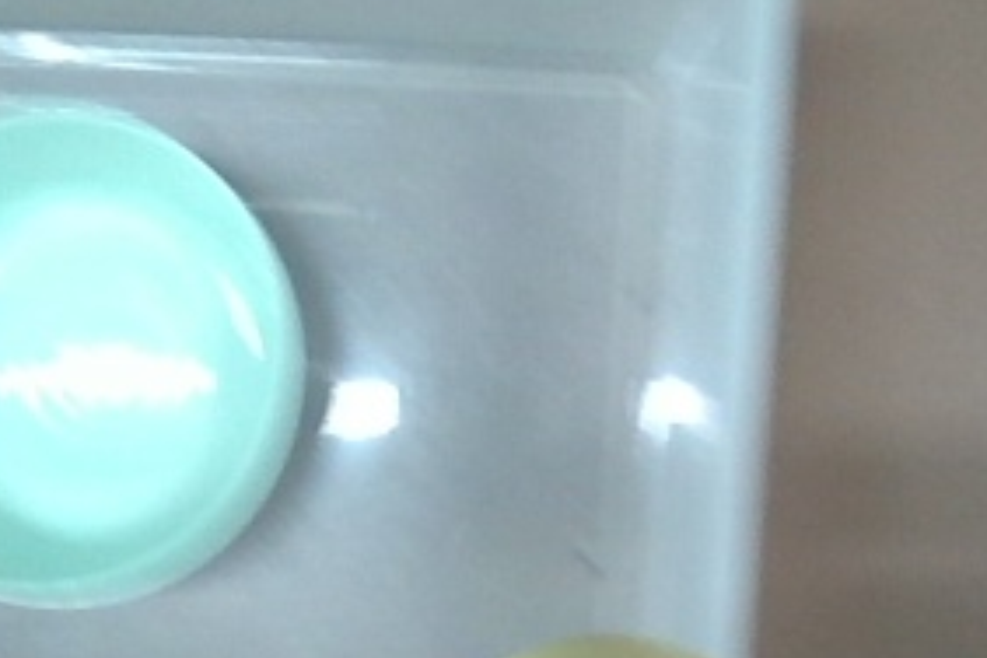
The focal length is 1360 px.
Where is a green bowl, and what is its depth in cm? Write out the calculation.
Location: (47, 306)
Edges: (52, 103), (52, 603)
Apparent size = 603 - 103 = 500 px
True size ~ 13.5 cm
Distance = focal length * true size / apparent size = 1360 * 13.5 / 500 = 36.7 cm
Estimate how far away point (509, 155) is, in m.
0.36
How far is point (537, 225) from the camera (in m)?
0.37
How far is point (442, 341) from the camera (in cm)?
36.9
